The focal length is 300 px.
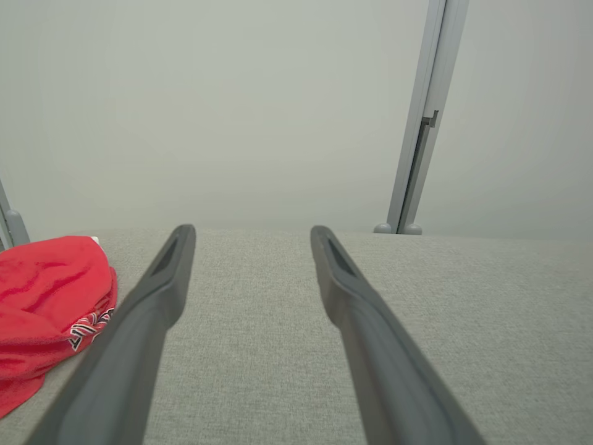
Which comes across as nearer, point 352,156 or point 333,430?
point 333,430

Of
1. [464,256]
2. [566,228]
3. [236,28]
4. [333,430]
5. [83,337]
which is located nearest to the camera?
[333,430]

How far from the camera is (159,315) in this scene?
2.79 inches

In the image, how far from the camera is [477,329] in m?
0.28

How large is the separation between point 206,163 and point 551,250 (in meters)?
0.62

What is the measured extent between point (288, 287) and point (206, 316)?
8.9 centimetres

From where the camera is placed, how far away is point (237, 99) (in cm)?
61.2

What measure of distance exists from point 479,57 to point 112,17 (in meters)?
0.72

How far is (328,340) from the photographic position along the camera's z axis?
259mm

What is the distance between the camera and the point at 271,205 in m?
0.72

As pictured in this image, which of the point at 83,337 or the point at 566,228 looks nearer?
the point at 83,337

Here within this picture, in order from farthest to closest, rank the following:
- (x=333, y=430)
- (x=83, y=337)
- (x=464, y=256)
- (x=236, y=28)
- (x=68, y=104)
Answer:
1. (x=68, y=104)
2. (x=236, y=28)
3. (x=464, y=256)
4. (x=83, y=337)
5. (x=333, y=430)

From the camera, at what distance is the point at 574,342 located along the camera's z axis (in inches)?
10.78

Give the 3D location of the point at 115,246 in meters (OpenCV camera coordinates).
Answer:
(-0.244, 0.034, 0.384)

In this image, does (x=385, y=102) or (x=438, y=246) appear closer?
(x=438, y=246)

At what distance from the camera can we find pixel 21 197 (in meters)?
0.69

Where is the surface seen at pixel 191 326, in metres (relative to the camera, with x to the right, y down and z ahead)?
(-0.093, 0.093, 0.262)

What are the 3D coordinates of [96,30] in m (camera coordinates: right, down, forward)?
(-0.398, -0.384, 0.538)

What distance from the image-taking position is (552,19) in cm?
56.7

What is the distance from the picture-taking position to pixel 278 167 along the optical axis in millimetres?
682

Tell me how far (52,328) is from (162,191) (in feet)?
1.76

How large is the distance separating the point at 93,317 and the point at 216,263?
14.4 cm

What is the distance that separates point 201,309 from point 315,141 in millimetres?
476
